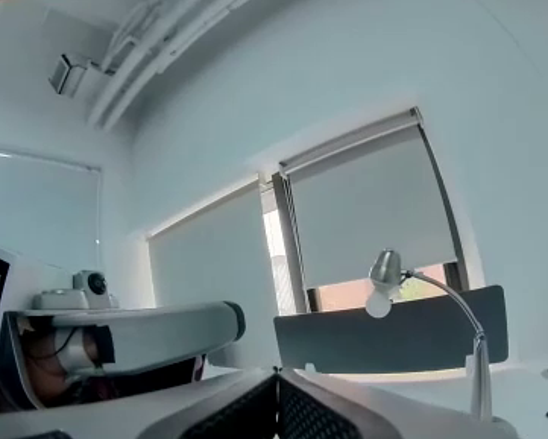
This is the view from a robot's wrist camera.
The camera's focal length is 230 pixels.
the surface at [424, 138] distance from the surface at [110, 167] (m):
2.32
distance from the surface at [237, 129] to the surface at [231, 236] (m):
0.60
closer one (the surface at [88, 353], the surface at [424, 138]):
surface at [88, 353]
the surface at [231, 236] camera range (m):
1.34
the surface at [226, 245] range from camera (m):
1.35
the surface at [237, 129] distance from viewpoint (m):
1.26
the surface at [226, 245] distance from the surface at [88, 353] (m):
1.27
depth reading for the surface at [110, 167] (m):
1.84
